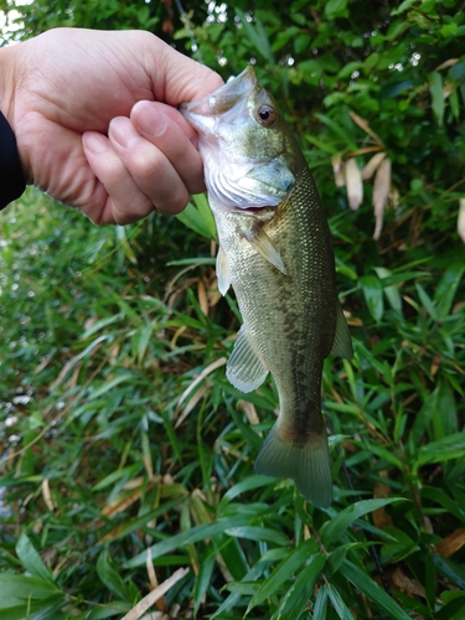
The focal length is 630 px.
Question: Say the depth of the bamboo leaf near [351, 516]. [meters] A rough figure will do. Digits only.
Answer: 0.52

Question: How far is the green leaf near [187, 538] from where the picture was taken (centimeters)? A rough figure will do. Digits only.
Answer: 62

